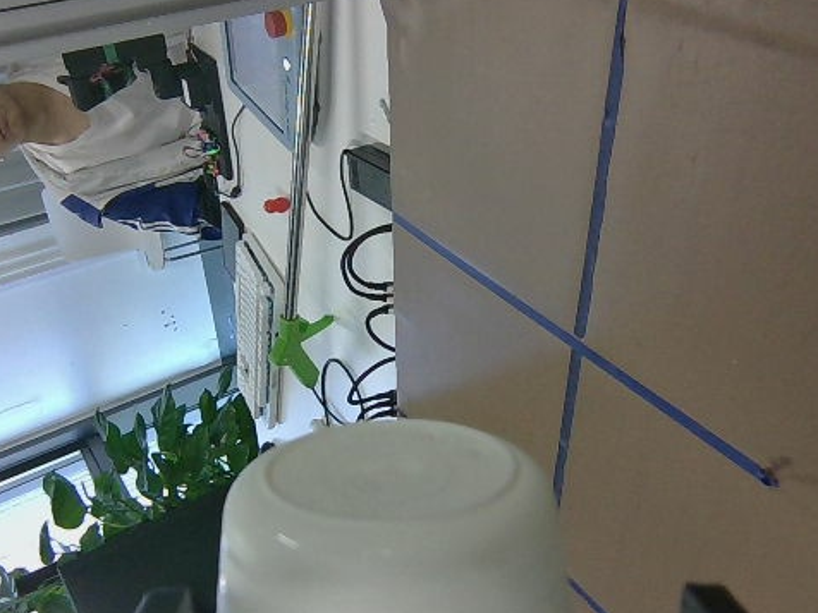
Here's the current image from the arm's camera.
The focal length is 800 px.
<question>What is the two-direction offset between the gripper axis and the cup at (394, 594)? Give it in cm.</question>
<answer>left by 0.8 / up by 2.4</answer>
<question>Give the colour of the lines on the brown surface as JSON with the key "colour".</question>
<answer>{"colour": "blue"}</answer>
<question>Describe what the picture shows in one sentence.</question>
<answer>A sideways view of a workspace shows a rounded white object close to the camera, a brown surface marked with blue lines, and cables, a keyboard, a leafy plant and a person in the background.</answer>
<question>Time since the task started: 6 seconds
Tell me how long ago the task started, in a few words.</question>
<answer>6 seconds ago</answer>
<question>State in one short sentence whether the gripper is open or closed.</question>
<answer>The gripper is open.</answer>
